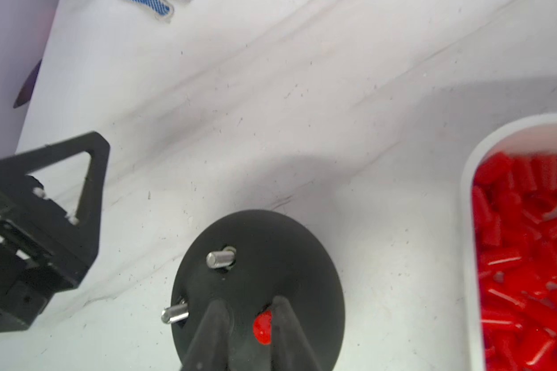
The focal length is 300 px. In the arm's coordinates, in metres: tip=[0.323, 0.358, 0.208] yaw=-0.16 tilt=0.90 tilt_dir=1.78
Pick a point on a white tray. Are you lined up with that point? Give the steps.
White tray: at (469, 181)
Where the gripper would land, going straight down: (309, 296)
Error right in the picture ≈ 0.095 m
Error up in the picture ≈ 0.061 m
Picture right, in the arm's axes = (cos(yaw), sin(yaw)) = (cos(-0.16), sin(-0.16)) = (0.987, -0.159)
Picture up, in the arm's axes = (-sin(yaw), cos(yaw)) = (0.159, 0.987)
Move = error right × picture right + error up × picture up = 0.095 × (0.987, -0.159) + 0.061 × (0.159, 0.987) = (0.103, 0.045) m
Target = tip + move = (0.323, 0.358) + (0.103, 0.045) = (0.426, 0.403) m
Length of the move = √(0.103² + 0.045²) = 0.112 m
Lined up (within 0.02 m)? 0.112 ≥ 0.02, so no
